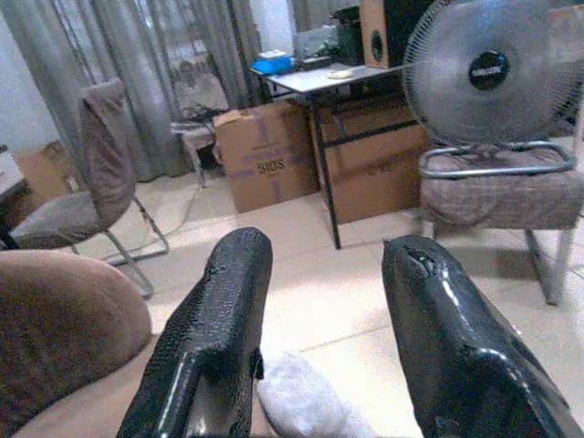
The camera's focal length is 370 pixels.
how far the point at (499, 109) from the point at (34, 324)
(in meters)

I'd say 1.194 m.

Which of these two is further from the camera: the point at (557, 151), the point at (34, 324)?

It's the point at (557, 151).

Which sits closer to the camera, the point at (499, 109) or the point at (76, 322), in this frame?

the point at (76, 322)

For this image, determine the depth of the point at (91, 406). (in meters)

Its depth is about 0.692 m.

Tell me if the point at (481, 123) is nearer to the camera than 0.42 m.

No.

